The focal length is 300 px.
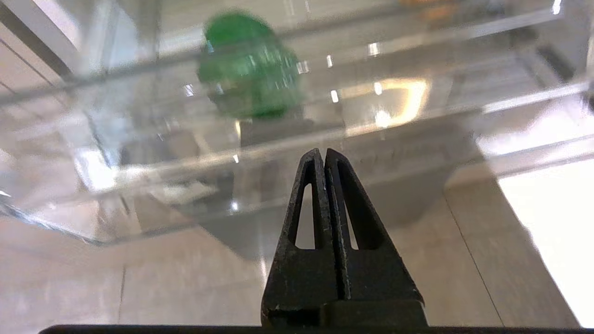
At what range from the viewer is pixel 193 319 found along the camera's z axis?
102.5 cm
